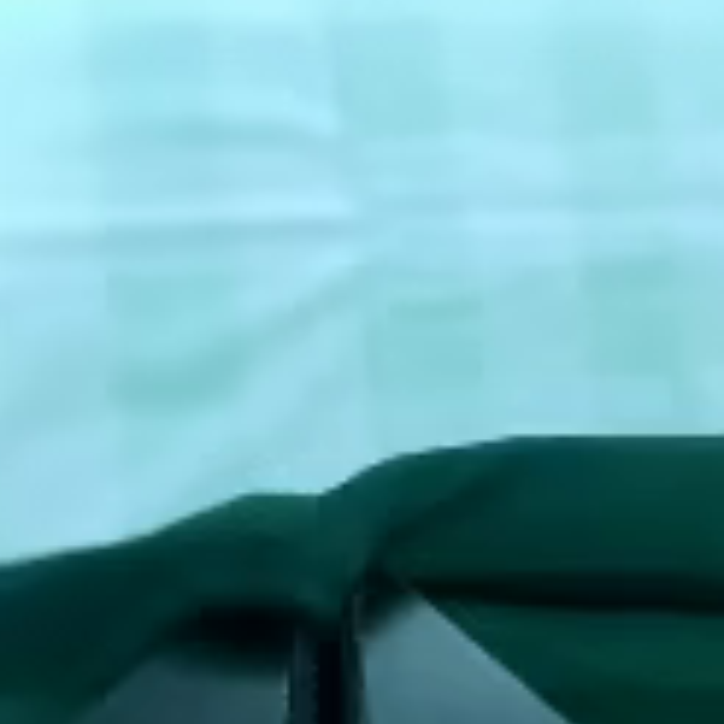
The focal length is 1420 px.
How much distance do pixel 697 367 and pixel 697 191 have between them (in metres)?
0.063

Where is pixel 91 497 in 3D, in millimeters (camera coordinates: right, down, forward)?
(-76, 38, 394)

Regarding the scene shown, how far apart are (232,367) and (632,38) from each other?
0.625 feet

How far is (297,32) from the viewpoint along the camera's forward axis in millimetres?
450

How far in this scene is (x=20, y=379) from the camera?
39.6 cm

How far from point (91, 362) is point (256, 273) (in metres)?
0.058

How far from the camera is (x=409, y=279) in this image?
444 mm

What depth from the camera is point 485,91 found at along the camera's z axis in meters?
0.469

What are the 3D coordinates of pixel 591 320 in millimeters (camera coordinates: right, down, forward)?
(75, -13, 463)

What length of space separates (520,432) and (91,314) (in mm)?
139

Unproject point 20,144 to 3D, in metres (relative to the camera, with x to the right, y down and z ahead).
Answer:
(-0.099, -0.063, 0.410)

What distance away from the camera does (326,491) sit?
0.414 meters

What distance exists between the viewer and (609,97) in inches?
19.09

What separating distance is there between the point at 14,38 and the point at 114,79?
0.102 feet

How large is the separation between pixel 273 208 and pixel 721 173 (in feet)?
0.539

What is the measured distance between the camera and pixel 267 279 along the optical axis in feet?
1.405

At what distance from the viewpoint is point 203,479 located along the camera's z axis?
40.7 centimetres

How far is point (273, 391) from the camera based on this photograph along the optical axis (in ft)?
1.381
